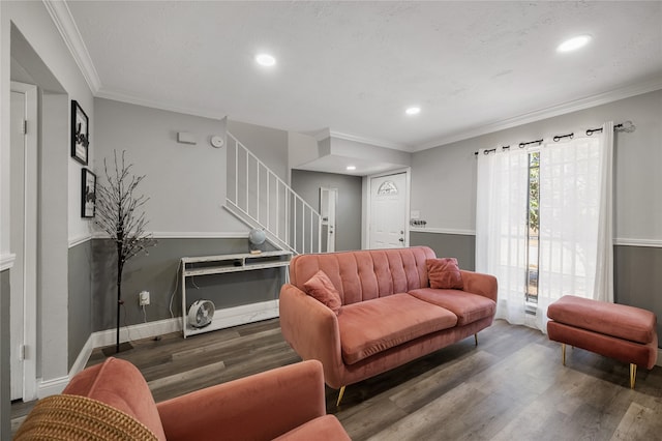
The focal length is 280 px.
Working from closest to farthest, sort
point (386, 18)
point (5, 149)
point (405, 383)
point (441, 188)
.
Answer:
1. point (5, 149)
2. point (386, 18)
3. point (405, 383)
4. point (441, 188)

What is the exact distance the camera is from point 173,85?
8.43ft

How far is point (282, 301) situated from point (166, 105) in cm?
242

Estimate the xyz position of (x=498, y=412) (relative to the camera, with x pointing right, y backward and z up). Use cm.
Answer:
(109, -180, -125)

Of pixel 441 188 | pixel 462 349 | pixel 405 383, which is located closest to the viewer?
pixel 405 383

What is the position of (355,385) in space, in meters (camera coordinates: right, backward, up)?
(0.18, -2.07, -1.24)

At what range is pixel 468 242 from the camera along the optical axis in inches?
152

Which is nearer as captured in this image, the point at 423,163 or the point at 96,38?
the point at 96,38

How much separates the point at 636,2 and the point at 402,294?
2512mm

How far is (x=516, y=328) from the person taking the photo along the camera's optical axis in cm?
318

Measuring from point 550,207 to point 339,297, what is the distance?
2.56m

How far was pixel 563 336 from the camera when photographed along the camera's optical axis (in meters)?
2.38

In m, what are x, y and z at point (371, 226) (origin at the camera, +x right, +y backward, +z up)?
(0.84, -5.67, -0.12)

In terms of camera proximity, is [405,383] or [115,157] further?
[115,157]

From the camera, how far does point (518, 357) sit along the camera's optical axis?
251 centimetres

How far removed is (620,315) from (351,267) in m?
2.14

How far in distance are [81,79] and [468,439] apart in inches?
148

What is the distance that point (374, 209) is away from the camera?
5559 millimetres

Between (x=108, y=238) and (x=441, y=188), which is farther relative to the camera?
(x=441, y=188)

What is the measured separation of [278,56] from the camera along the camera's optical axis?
2.10 metres

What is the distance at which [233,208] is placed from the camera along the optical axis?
3.54m

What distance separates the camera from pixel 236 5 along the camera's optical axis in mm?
1620

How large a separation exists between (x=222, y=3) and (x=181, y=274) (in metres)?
2.56
